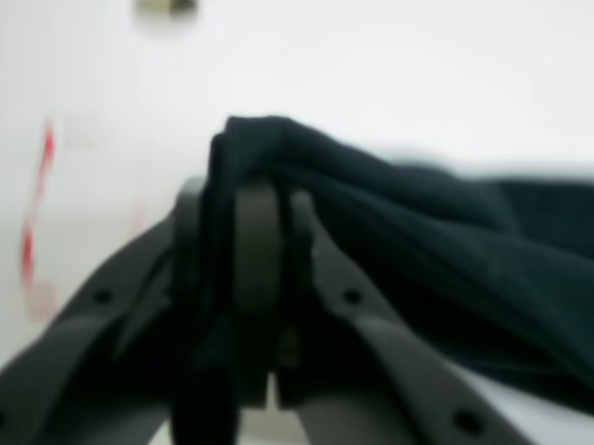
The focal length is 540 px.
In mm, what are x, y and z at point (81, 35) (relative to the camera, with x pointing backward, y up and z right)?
(-445, 157, -182)

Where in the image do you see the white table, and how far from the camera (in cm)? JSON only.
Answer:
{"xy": [435, 40], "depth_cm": 44.1}

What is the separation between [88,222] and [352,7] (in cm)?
27.4

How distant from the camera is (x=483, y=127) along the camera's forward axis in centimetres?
40.5

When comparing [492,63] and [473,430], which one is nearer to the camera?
[473,430]

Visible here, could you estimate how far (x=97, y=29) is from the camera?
1.470 feet

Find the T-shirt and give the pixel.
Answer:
(585, 319)

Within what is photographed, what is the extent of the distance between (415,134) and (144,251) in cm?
33.0

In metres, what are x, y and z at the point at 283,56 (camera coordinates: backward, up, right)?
(-0.432, 0.130, -0.012)

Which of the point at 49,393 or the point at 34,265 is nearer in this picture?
the point at 49,393

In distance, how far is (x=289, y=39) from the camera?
440 millimetres

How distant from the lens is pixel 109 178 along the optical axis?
1.262ft

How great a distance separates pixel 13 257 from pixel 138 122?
0.444 feet

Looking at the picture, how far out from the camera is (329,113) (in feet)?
1.333

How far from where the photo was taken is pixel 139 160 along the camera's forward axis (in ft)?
1.284

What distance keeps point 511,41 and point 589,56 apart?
0.056 metres

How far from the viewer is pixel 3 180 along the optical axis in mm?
381

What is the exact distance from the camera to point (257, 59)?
432mm
